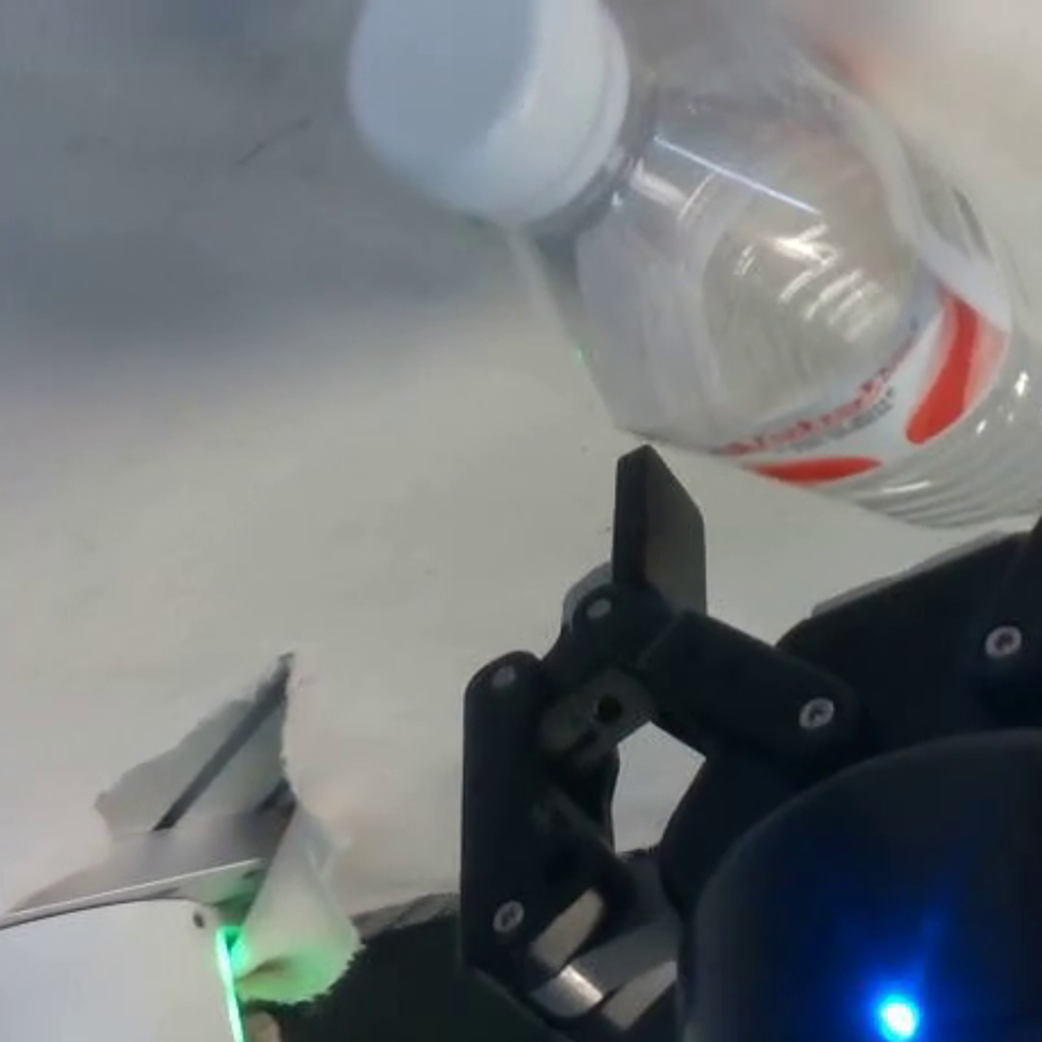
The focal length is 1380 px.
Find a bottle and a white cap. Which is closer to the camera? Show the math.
Bottle: at (788, 305), depth ≈ 20.0 cm
White cap: at (491, 101), depth ≈ 15.9 cm
Compare the depths: 15.9 < 20.0
Answer: white cap
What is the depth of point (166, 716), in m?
0.419
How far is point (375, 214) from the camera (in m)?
0.244
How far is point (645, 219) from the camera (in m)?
0.181
